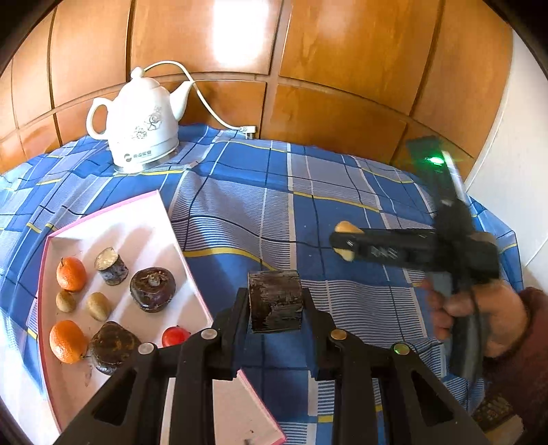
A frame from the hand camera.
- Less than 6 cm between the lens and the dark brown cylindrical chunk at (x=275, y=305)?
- No.
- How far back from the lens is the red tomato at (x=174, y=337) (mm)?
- 139 mm.
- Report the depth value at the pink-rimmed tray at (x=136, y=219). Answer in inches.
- 9.4 in.
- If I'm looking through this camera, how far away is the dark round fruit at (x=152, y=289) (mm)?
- 160 mm.
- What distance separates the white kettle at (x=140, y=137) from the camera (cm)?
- 28.2 cm.
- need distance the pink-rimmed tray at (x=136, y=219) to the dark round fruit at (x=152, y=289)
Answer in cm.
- 13.1 cm.
